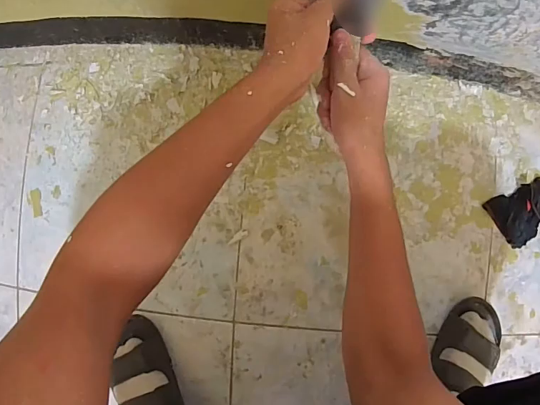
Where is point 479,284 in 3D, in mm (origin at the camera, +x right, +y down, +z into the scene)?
(329, 129, 629)

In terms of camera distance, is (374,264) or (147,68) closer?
(374,264)

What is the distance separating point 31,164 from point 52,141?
0.06 meters

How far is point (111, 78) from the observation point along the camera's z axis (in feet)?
2.21

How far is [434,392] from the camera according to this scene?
324 millimetres

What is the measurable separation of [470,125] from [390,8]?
0.893 ft

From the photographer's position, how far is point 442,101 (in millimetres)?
648

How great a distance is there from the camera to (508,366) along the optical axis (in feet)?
2.03

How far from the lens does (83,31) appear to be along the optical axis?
632mm

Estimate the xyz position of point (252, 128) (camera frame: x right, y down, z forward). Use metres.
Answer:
(-0.016, -0.064, 0.381)

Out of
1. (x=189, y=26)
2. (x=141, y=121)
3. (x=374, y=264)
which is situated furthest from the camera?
(x=141, y=121)

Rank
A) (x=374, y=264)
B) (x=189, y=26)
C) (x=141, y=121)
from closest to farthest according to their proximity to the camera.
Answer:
(x=374, y=264)
(x=189, y=26)
(x=141, y=121)

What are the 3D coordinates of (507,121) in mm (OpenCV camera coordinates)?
(388, -138, 640)

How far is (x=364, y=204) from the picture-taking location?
437 mm

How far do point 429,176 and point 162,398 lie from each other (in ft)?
1.73

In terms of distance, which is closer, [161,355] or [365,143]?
[365,143]

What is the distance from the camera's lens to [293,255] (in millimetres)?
652

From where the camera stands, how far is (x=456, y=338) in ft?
1.91

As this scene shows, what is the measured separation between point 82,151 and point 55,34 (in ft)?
0.70

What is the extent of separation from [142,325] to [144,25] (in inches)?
17.61

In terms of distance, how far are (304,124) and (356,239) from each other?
260 mm

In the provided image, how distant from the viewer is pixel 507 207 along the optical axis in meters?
0.61
